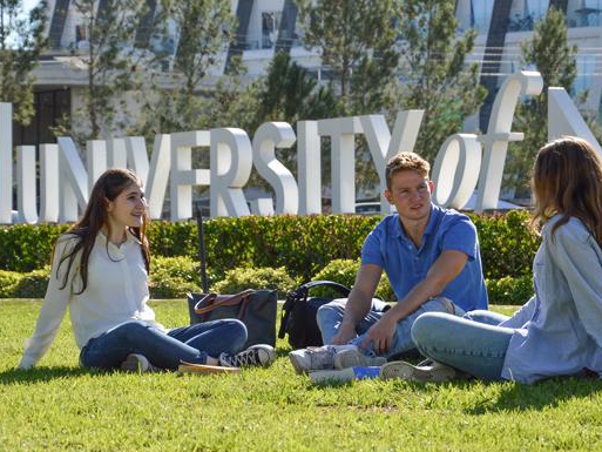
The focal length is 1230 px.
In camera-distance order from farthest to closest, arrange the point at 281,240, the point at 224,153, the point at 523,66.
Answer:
1. the point at 523,66
2. the point at 224,153
3. the point at 281,240

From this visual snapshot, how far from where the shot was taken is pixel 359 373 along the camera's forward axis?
687cm

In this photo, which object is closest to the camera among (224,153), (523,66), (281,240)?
(281,240)

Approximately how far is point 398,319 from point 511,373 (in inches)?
38.2

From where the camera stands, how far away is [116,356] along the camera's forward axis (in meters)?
7.55

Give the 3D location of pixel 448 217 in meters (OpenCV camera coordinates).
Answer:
(0.90, -0.05, 7.47)

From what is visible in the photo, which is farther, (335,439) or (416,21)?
(416,21)

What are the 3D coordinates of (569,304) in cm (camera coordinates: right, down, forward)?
(135, 39, 614)

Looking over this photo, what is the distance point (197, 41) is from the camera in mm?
30013

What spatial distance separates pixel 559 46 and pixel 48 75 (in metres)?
14.9

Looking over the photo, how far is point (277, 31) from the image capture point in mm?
47173

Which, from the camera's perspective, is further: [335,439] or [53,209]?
[53,209]

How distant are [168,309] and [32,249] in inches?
260

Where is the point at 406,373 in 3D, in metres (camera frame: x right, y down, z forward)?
(0.58, 0.81, 6.71)

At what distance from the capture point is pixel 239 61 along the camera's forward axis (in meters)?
30.2

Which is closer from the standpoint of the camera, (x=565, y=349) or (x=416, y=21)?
(x=565, y=349)

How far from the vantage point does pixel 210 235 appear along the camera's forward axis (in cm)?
1794

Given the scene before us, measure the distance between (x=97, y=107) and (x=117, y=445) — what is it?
85.0 ft

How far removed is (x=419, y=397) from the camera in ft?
20.2

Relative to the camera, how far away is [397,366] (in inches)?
264

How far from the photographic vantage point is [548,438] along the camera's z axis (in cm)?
508

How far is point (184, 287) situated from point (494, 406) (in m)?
10.9

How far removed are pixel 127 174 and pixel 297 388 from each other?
2011mm
